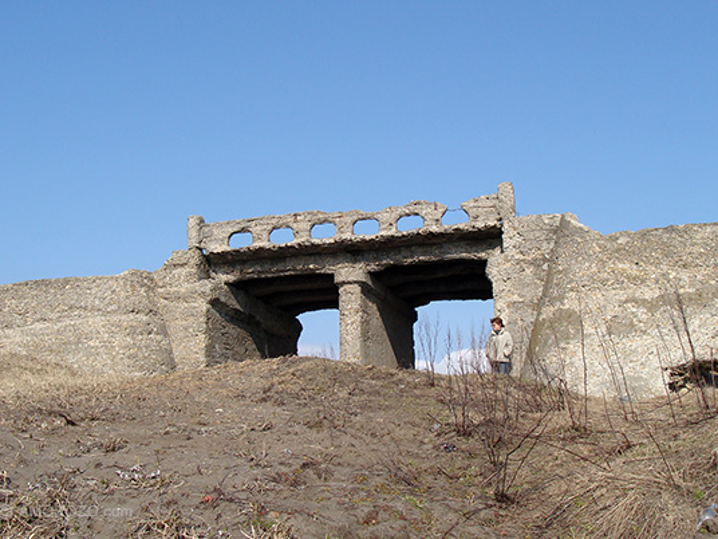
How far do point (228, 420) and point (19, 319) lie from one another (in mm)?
6680

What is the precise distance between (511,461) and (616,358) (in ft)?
11.5

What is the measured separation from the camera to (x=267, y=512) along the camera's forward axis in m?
5.12

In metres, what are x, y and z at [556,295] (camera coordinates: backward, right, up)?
(-10.40, 2.77, -0.37)

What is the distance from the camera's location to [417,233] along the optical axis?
1123 cm

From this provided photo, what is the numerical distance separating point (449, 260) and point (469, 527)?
22.1 feet

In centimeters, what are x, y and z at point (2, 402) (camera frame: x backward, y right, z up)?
(-718, -343, -128)

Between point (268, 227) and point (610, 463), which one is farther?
point (268, 227)

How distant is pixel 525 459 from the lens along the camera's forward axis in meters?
6.10

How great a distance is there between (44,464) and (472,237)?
7.28 meters

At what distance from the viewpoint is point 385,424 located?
7.24 metres

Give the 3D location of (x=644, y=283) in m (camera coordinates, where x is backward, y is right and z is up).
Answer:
(-9.87, 3.81, -0.19)

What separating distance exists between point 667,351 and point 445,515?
16.3 feet

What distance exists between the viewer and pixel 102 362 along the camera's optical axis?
11.4 m

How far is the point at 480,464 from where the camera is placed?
6.20 m

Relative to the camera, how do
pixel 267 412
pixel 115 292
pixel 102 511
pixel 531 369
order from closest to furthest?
1. pixel 102 511
2. pixel 267 412
3. pixel 531 369
4. pixel 115 292

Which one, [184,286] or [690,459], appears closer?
[690,459]

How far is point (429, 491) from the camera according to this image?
18.6 ft

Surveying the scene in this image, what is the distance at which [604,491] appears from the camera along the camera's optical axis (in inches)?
210

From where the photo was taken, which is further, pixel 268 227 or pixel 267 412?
pixel 268 227

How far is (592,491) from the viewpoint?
539 cm

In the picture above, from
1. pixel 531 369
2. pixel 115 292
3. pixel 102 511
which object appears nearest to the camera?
pixel 102 511

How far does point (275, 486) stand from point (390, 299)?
7.47m
